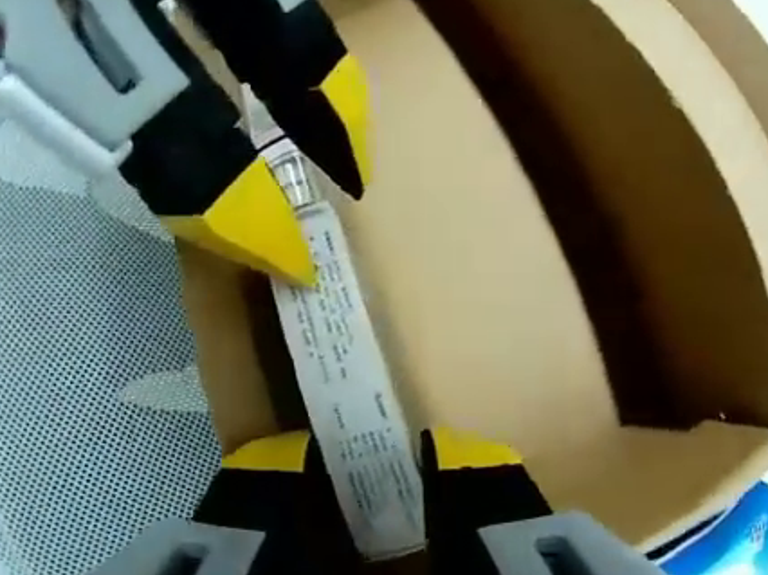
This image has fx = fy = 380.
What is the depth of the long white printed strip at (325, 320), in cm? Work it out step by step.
Actual size: about 2.7 cm
Edge pixels: (283, 334), (365, 307)
Size in pixels = sqrt((365 - 283)^2 + (334 - 307)^2) = 86 px
Depth = focal length * actual size / size in pixels = 380 * 2.7 / 86 = 11.9 cm
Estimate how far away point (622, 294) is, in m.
0.138
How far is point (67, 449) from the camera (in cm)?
13.8
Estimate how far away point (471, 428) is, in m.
0.154
